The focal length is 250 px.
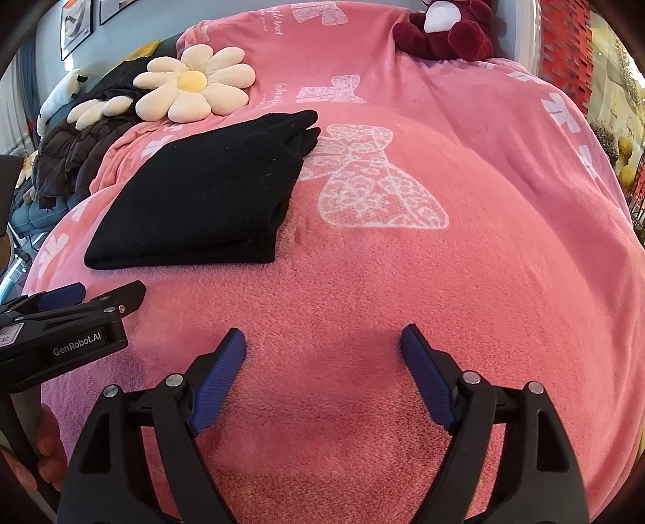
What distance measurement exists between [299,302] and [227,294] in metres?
0.045

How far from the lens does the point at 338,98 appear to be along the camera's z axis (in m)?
0.641

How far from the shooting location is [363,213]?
186 mm

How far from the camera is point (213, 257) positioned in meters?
0.158

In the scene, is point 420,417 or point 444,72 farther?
point 444,72

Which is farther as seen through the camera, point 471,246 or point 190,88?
point 190,88

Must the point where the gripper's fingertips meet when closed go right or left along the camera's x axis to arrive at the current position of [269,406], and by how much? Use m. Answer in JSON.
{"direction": "left", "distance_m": 0.025}

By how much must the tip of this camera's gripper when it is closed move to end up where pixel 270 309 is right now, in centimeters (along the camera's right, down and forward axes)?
(-3.1, -1.1, 0.7)

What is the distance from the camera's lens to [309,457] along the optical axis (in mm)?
82

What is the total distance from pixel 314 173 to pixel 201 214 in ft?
0.391

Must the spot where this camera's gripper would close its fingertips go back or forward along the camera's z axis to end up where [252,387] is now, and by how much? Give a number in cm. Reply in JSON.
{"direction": "back", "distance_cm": 2.7}

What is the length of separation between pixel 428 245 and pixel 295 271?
0.095m

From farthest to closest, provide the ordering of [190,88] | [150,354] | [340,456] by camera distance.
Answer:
[190,88] → [150,354] → [340,456]

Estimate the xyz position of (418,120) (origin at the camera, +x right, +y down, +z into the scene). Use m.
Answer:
(0.221, -0.331, 0.479)

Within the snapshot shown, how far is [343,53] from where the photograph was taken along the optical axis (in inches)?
27.56

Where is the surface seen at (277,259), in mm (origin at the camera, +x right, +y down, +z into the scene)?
(-30, -2, 161)

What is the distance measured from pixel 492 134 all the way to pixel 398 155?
31.5cm

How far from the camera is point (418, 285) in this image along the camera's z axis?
0.471 ft

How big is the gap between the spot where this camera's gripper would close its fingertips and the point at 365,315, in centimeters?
2.3

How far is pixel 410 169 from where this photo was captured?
0.819ft

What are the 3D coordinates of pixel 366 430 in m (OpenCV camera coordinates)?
(0.019, 0.072, 0.089)

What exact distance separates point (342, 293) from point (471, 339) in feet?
0.261

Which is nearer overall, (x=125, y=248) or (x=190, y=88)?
(x=125, y=248)

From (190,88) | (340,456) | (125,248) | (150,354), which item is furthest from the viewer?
(190,88)

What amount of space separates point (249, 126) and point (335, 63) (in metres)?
0.764

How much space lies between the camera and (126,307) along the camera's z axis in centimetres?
11.2

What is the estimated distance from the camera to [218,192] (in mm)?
161
